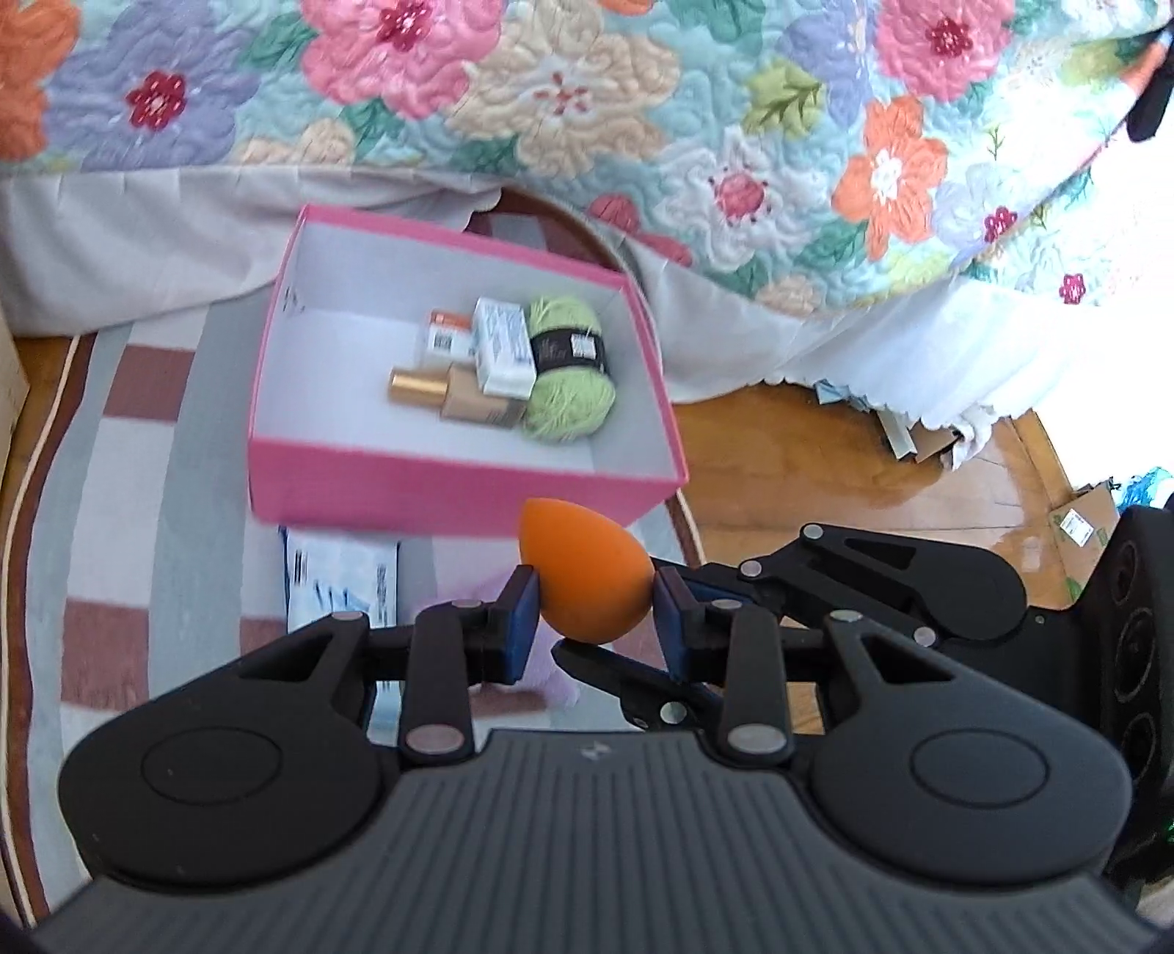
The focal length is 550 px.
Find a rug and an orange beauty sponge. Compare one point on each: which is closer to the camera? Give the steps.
Rug: pixel (144, 574), depth ~ 25.3 cm
Orange beauty sponge: pixel (593, 568), depth ~ 15.0 cm
Comparison: 15.0 < 25.3
Closer to the camera: orange beauty sponge
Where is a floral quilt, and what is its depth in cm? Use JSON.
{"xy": [825, 157], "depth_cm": 35.1}
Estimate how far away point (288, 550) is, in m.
0.300
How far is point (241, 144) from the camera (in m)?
0.300
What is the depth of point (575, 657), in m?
0.159
